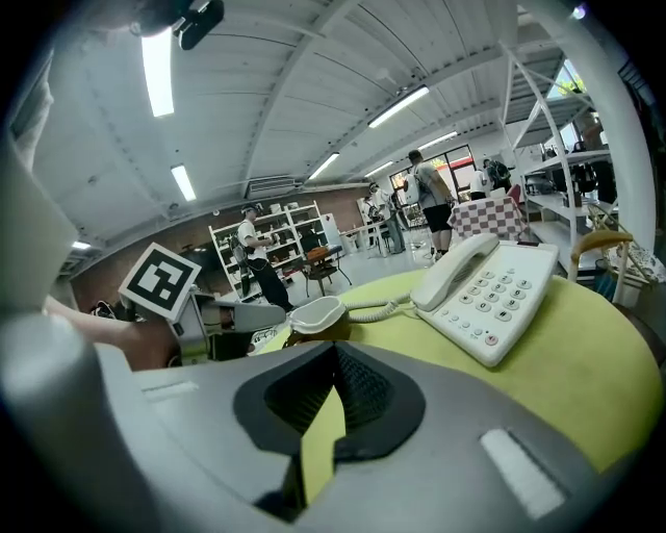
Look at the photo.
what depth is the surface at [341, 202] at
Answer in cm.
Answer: ~509.2 cm
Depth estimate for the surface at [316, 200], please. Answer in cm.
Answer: ~482.9 cm
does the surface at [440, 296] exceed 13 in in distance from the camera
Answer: no
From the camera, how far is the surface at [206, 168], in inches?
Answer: ~84.0 in
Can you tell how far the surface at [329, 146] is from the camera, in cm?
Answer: ~310.6 cm
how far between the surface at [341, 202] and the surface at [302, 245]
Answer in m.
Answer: ~2.141 m
